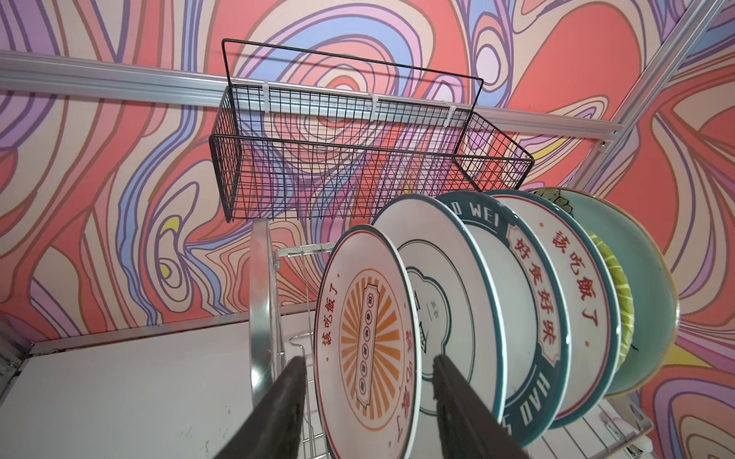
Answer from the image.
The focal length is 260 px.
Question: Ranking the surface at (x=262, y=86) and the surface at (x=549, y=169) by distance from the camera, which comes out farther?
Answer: The surface at (x=549, y=169)

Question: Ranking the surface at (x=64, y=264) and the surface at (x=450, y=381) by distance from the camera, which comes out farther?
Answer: The surface at (x=64, y=264)

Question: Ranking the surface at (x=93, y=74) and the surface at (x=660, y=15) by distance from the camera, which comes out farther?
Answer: The surface at (x=660, y=15)

